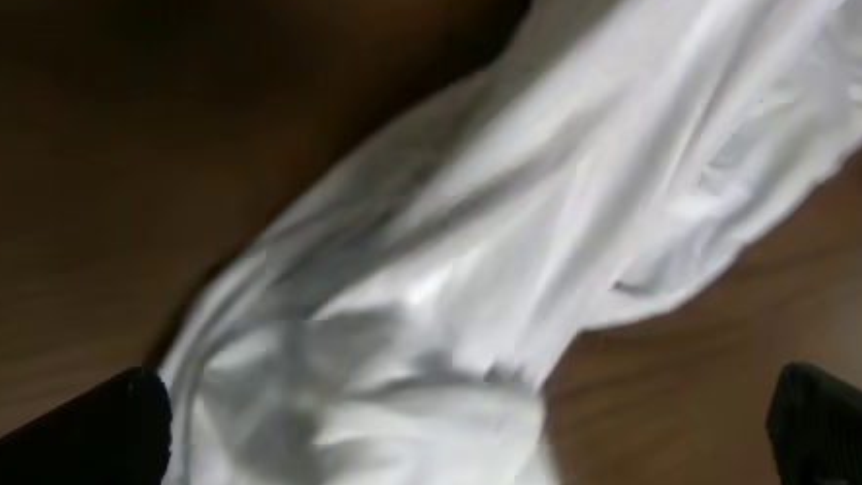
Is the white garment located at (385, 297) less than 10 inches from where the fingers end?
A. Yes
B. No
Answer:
A
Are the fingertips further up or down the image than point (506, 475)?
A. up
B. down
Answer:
A
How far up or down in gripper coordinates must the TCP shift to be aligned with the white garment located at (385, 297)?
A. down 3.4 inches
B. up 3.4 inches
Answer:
A
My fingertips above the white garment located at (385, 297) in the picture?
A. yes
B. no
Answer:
B
